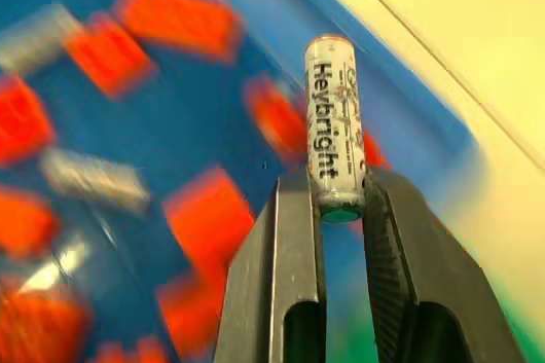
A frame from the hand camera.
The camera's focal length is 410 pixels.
In the camera image, the orange brick at (107,53) is absent from which side of the battery at (335,137): left or right?
right

Would choosing the battery at (335,137) be an error if the request was for whichever of the battery at (335,137) and the orange brick at (107,53) is further left in the image?
yes

A caption banner slides in from one edge of the photo. From which edge, bottom or top, must it come to cover the battery at (335,137) before the orange brick at (107,53)?
bottom

